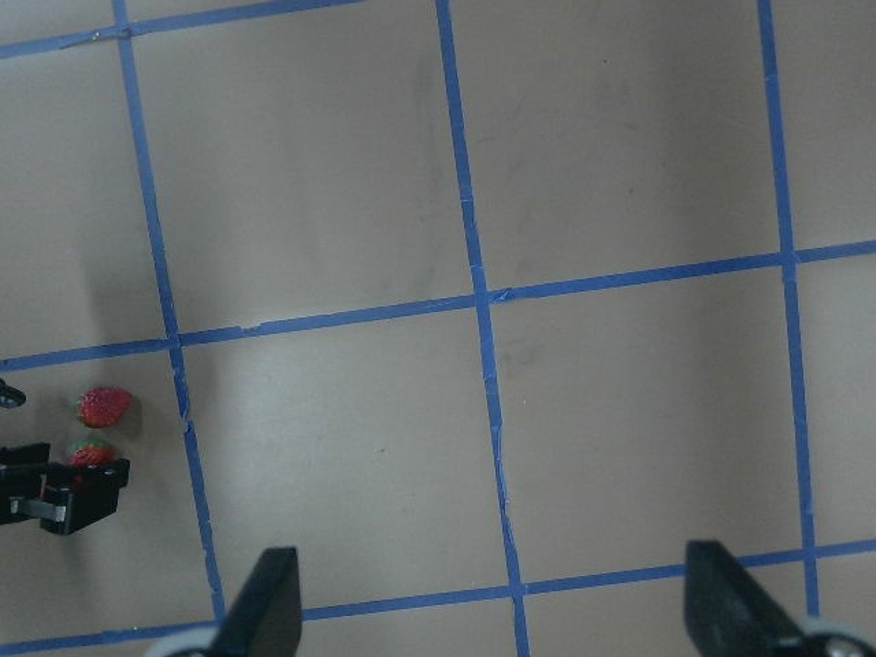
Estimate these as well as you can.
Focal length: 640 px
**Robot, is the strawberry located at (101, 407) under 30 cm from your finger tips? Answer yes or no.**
no

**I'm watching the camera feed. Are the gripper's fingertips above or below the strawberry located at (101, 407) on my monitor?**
below

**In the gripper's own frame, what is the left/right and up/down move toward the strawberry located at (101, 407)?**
left 27.0 cm, then down 3.3 cm

